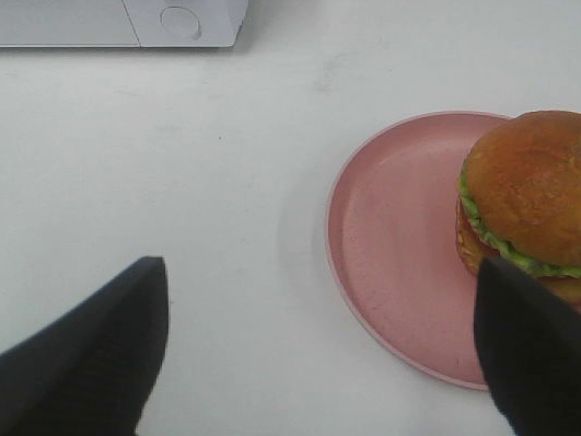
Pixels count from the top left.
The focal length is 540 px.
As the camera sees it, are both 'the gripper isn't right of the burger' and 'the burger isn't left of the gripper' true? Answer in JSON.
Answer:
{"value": "yes"}
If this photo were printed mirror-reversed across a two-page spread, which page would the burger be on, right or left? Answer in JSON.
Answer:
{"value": "left"}
